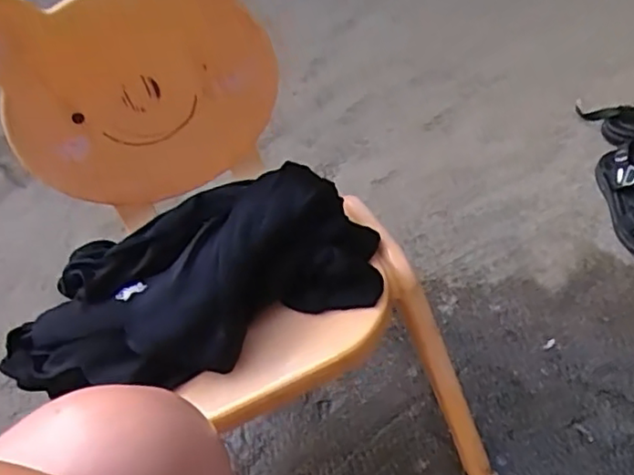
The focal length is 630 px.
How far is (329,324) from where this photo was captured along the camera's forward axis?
0.572 meters

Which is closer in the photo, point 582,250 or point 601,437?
point 601,437

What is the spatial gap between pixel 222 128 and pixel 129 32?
4.96 inches

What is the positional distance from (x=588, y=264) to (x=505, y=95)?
1.256 feet

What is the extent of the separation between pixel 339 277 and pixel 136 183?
0.833 feet

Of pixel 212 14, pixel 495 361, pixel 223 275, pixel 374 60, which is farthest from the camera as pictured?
pixel 374 60

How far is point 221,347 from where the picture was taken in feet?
1.754

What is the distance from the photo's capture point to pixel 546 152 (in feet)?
3.299

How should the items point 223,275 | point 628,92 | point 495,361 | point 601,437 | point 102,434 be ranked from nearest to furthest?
point 102,434 < point 223,275 < point 601,437 < point 495,361 < point 628,92

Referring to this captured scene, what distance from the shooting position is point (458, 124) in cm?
110.2

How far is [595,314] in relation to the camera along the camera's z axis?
2.677 ft

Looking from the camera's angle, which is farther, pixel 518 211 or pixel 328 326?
pixel 518 211

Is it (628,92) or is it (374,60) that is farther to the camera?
(374,60)

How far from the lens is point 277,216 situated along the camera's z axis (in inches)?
21.73

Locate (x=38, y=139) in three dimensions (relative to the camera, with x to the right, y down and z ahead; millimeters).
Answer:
(-271, -96, 635)

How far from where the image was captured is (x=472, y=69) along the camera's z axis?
1153mm

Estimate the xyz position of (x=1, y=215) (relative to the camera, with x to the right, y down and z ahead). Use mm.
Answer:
(-582, -40, 1201)

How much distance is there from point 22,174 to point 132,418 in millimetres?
1038

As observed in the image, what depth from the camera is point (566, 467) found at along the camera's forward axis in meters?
0.725

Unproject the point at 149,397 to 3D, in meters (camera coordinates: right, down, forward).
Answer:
(-0.101, 0.097, 0.387)

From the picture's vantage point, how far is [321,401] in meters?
0.852

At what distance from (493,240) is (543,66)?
15.50 inches

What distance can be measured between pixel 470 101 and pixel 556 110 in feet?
0.513
